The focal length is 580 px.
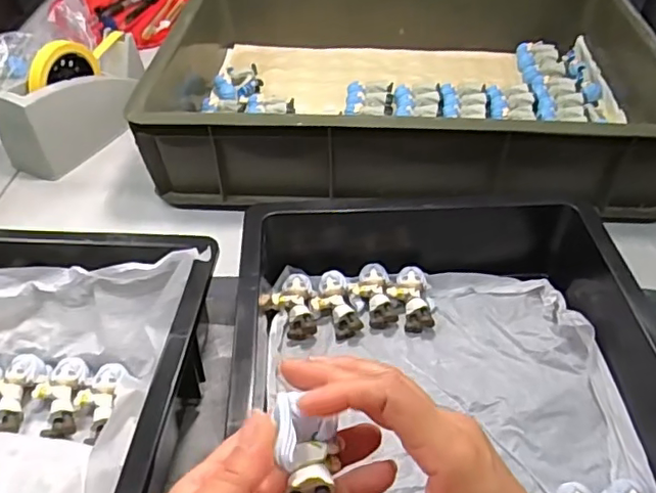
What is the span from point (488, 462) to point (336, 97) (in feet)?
2.00

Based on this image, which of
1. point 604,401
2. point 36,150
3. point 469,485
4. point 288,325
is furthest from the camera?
point 36,150

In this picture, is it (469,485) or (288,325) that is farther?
(288,325)

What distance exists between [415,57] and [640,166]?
1.281ft

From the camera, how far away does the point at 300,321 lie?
51.1cm

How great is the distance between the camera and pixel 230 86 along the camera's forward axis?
78.1 centimetres

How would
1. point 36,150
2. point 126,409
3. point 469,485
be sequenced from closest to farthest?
point 469,485
point 126,409
point 36,150

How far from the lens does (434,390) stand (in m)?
0.47

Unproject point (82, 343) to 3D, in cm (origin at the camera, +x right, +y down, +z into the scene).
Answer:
(-20.1, 7.9, 47.9)

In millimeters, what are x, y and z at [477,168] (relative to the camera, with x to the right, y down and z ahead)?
(161, -84, 611)

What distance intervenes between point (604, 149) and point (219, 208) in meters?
0.41

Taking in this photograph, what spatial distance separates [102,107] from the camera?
0.70 m

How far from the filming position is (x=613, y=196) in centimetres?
60.5

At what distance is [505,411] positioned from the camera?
1.503ft

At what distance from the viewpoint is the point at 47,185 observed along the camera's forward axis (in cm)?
68.4

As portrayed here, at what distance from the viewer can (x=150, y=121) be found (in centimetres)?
56.8

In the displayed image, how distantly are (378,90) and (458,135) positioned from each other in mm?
200

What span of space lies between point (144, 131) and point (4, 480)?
12.94 inches

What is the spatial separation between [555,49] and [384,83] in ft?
0.86

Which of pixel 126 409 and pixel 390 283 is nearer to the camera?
pixel 126 409

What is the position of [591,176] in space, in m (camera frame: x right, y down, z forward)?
(0.280, -0.075, 0.605)

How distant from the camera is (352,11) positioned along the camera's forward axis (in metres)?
0.85
